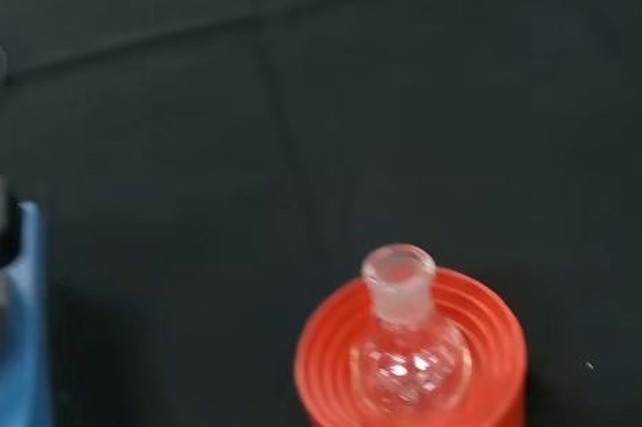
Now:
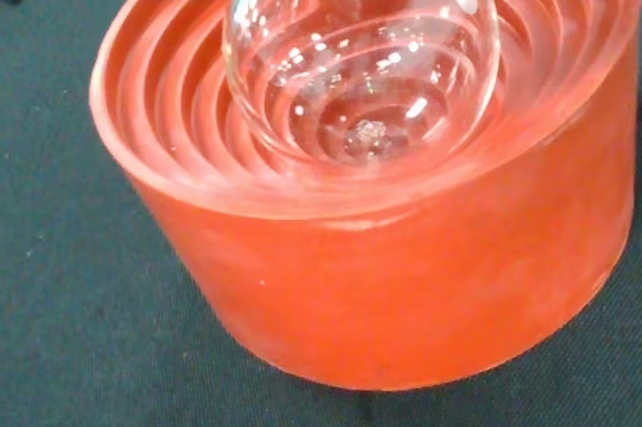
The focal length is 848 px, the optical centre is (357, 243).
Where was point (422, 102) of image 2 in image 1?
[434, 395]
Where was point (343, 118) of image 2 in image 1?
[401, 396]
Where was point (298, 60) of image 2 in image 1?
[386, 372]
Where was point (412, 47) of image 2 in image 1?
[433, 373]
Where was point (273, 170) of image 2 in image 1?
[368, 413]
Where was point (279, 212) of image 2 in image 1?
out of view
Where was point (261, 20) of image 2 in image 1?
[373, 356]
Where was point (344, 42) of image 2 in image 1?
[406, 368]
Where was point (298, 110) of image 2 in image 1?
[383, 391]
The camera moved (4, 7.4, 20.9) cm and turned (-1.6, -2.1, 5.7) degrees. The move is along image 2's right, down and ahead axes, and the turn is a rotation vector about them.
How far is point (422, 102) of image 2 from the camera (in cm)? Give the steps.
Same point in image 1: (434, 395)
Lens distortion: small
Without the rotation = (434, 395) rotated by (1.6, 2.1, -5.7) degrees = (479, 361)
Disparity in y = 361 - 102 = 259 px
Pixels from centre = 361 - 243 = 118 px
Depth = (focal length * move down - pixels from centre * move ahead) / disparity = (848 * 7.4 - 118 * 20.9) / 259 = (6275.2 - 2466.2) / 259 = 3809 / 259 = 14.7 cm
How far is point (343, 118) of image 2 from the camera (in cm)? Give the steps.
Same point in image 1: (401, 396)
Lens distortion: small
Without the rotation = (401, 396) rotated by (1.6, 2.1, -5.7) degrees = (446, 365)
Disparity in y = 365 - 118 = 247 px
Pixels from centre = 365 - 243 = 122 px
Depth = (focal length * move down - pixels from centre * move ahead) / disparity = (848 * 7.4 - 122 * 20.9) / 247 = (6275.2 - 2549.8) / 247 = 3725.4 / 247 = 15.1 cm
